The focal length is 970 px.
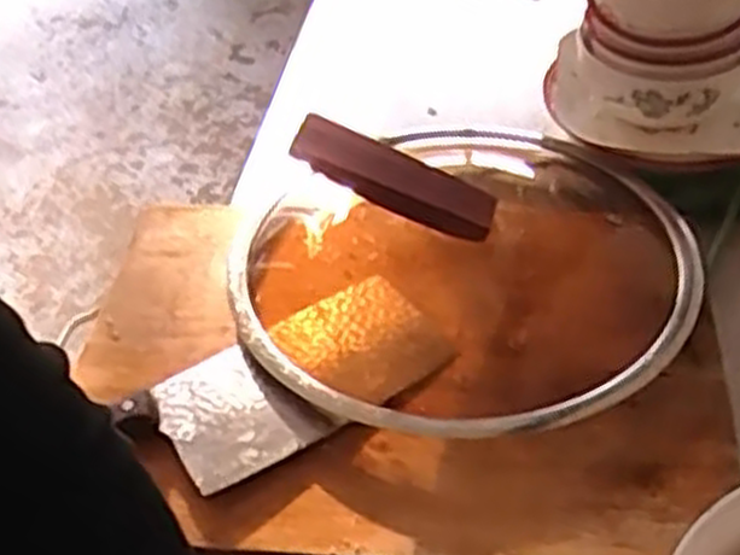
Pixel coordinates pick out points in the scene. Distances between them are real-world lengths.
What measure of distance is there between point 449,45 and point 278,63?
4.019 feet

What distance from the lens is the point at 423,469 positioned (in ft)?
1.988

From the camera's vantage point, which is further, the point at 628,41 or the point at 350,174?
the point at 628,41

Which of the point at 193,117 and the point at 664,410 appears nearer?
the point at 664,410

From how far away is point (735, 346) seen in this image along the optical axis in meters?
0.671

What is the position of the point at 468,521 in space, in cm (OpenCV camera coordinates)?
(5.9, 14.6, 57.9)

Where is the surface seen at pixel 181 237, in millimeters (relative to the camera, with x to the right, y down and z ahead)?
(-151, -32, 774)

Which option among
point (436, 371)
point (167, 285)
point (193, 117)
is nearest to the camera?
point (436, 371)

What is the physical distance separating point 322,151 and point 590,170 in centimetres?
24.2

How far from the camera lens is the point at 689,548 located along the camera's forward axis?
0.493 metres

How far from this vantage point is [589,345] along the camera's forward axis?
66.0 cm

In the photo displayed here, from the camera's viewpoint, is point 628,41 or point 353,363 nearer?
point 353,363

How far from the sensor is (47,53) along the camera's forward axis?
234.8 cm

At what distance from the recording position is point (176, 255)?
76.0 centimetres

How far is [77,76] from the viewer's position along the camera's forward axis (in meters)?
2.261

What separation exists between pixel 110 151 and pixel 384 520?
1661 mm

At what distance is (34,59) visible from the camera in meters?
2.323

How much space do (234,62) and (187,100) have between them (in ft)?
0.556

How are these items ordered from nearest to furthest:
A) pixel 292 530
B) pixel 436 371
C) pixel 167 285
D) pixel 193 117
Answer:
pixel 292 530, pixel 436 371, pixel 167 285, pixel 193 117

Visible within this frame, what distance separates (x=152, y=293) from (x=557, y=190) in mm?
335

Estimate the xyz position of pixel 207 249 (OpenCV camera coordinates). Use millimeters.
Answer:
(-128, -22, 759)

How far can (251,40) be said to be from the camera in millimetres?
2385

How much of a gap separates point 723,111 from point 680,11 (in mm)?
125
